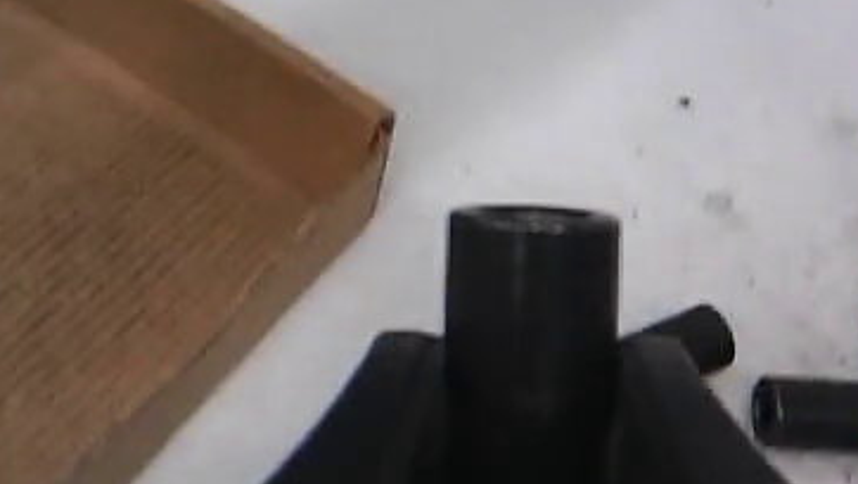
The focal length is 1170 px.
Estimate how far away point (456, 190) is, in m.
0.328
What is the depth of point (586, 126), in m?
0.352
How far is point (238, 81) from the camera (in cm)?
30.9
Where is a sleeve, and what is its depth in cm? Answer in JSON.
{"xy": [532, 290], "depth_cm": 10.4}
